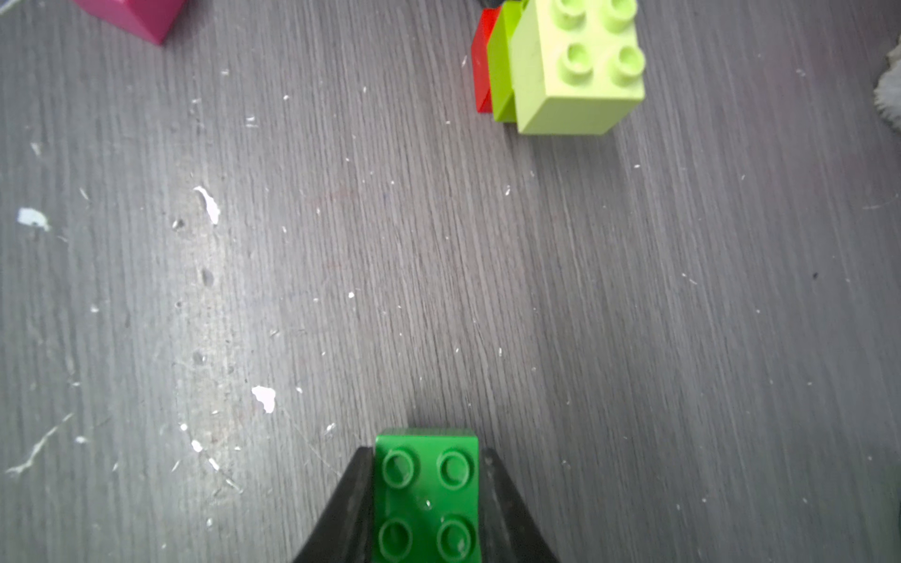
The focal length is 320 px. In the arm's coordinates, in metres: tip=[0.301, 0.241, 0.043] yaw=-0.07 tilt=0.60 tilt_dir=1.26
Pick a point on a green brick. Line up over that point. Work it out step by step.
Green brick: at (427, 462)
Where the gripper would land: (439, 463)
Error right in the picture ≈ -0.004 m
Error up in the picture ≈ 0.002 m
Picture right, in the arm's axes = (cos(yaw), sin(yaw)) = (cos(-0.07), sin(-0.07)) = (0.998, -0.070)
Picture up, in the arm's axes = (-sin(yaw), cos(yaw)) = (0.070, 0.998)
Move = error right * picture right + error up * picture up = -0.004 * (0.998, -0.070) + 0.002 * (0.070, 0.998) = (-0.004, 0.002) m
Goal = tip + move = (0.301, 0.241) + (-0.004, 0.002) = (0.297, 0.243) m
Length of the move = sqrt((-0.004)^2 + 0.002^2) = 0.004 m
Lined up already (within 0.02 m)? 0.004 < 0.02, so yes
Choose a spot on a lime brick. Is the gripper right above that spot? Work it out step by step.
Lime brick: at (495, 77)
Where the gripper would land: (439, 463)
Error right in the picture ≈ 0.024 m
Error up in the picture ≈ 0.128 m
Picture right, in the arm's axes = (cos(yaw), sin(yaw)) = (cos(-0.07), sin(-0.07)) = (0.998, -0.070)
Picture up, in the arm's axes = (-sin(yaw), cos(yaw)) = (0.070, 0.998)
Move = error right * picture right + error up * picture up = 0.024 * (0.998, -0.070) + 0.128 * (0.070, 0.998) = (0.033, 0.126) m
Goal = tip + move = (0.301, 0.241) + (0.033, 0.126) = (0.334, 0.367) m
Length of the move = sqrt(0.033^2 + 0.126^2) = 0.130 m
Lined up (within 0.02 m)? 0.130 >= 0.02, so no
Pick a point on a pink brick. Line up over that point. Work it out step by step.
Pink brick: at (145, 18)
Where the gripper would land: (439, 463)
Error right in the picture ≈ -0.112 m
Error up in the picture ≈ 0.149 m
Picture right, in the arm's axes = (cos(yaw), sin(yaw)) = (cos(-0.07), sin(-0.07)) = (0.998, -0.070)
Picture up, in the arm's axes = (-sin(yaw), cos(yaw)) = (0.070, 0.998)
Move = error right * picture right + error up * picture up = -0.112 * (0.998, -0.070) + 0.149 * (0.070, 0.998) = (-0.101, 0.157) m
Goal = tip + move = (0.301, 0.241) + (-0.101, 0.157) = (0.200, 0.398) m
Length of the move = sqrt((-0.101)^2 + 0.157^2) = 0.187 m
Lined up already (within 0.02 m)? 0.187 >= 0.02, so no
